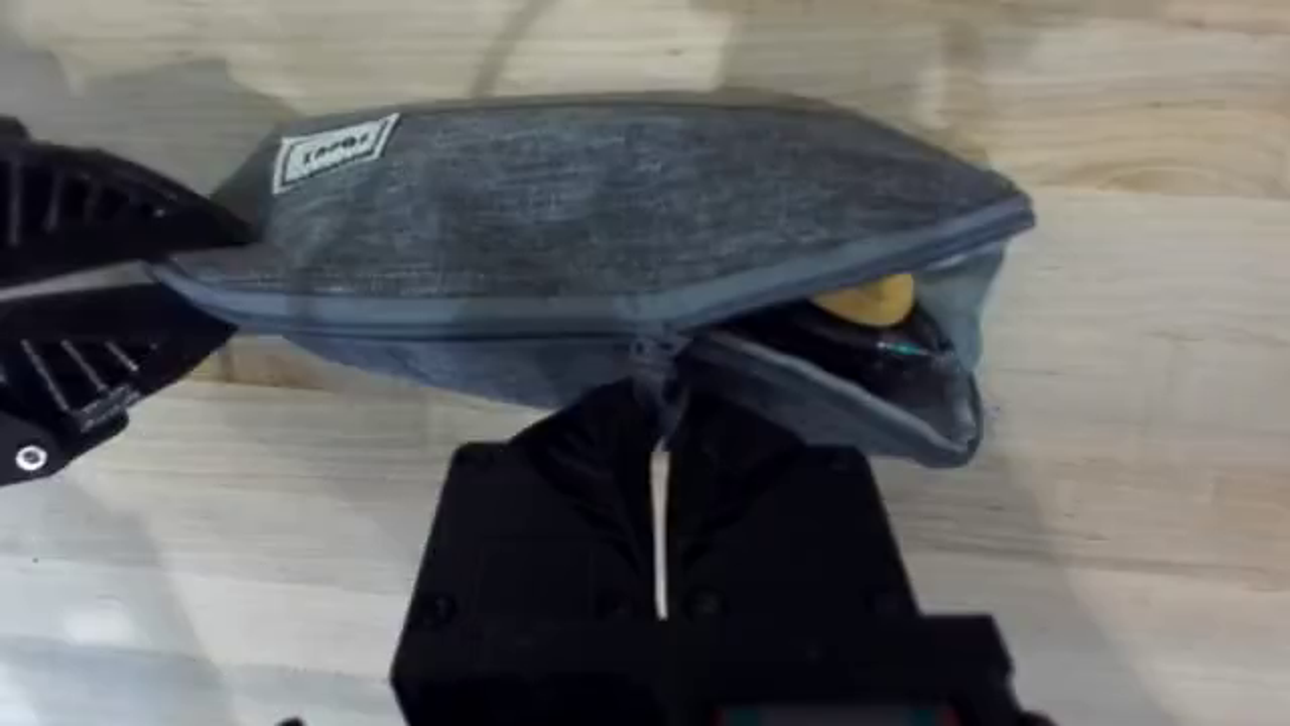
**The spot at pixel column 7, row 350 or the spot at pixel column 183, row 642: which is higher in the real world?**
the spot at pixel column 7, row 350

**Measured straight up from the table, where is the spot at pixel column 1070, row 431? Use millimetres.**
0 millimeters

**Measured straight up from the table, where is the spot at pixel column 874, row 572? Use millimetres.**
163 millimeters

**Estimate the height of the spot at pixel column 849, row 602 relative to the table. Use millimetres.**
169 millimeters

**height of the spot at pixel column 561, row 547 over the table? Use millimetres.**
163 millimeters

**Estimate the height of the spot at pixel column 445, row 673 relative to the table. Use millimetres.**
185 millimeters

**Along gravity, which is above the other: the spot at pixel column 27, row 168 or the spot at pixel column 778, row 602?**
the spot at pixel column 778, row 602

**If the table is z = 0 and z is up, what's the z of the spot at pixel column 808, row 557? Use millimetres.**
162 millimeters

